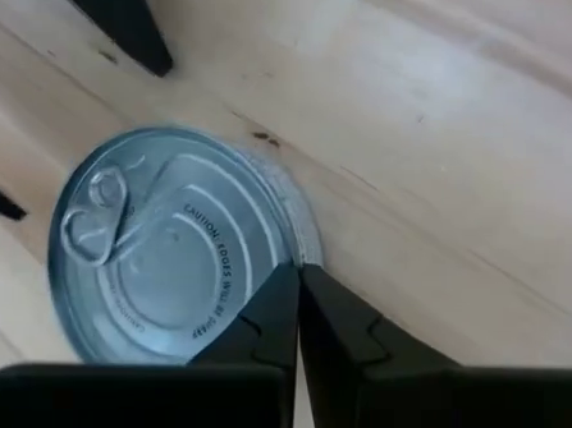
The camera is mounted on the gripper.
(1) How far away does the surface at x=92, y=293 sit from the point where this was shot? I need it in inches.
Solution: 5.0in or so.
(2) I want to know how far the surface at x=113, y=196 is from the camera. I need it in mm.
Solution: Depth: 123mm.
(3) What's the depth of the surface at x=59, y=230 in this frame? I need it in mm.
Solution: 128mm from the camera.
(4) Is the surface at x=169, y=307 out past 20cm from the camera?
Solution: No
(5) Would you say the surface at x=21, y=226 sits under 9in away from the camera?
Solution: Yes
